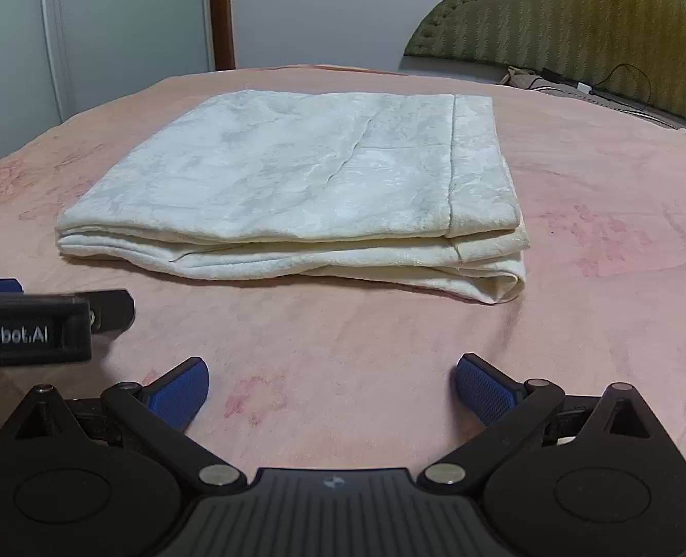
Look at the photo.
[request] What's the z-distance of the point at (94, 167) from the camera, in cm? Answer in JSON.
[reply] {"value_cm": 33.5}
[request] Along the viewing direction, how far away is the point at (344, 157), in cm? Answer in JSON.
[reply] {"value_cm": 25.9}
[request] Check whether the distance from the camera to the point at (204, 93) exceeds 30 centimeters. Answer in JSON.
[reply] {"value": true}
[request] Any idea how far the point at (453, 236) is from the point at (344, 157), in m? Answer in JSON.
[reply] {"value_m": 0.114}
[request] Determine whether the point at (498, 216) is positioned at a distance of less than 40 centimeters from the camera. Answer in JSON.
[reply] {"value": true}
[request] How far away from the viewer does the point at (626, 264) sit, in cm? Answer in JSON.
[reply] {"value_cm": 21.0}
